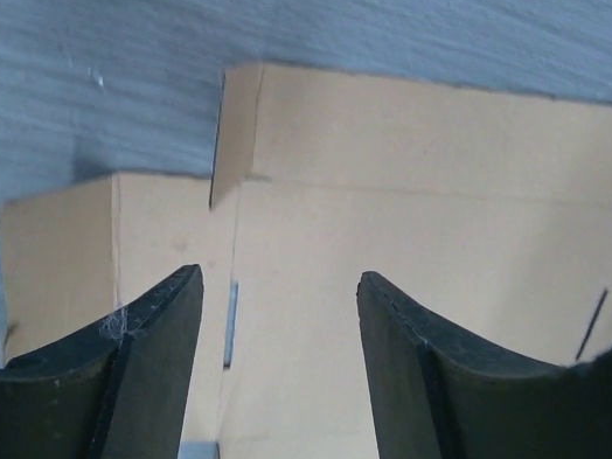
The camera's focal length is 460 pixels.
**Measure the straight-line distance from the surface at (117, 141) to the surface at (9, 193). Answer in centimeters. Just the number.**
5.9

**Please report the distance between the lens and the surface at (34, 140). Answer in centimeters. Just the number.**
20.7

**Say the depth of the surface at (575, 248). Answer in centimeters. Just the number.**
30.5

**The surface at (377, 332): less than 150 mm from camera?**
yes

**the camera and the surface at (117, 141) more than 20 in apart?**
no

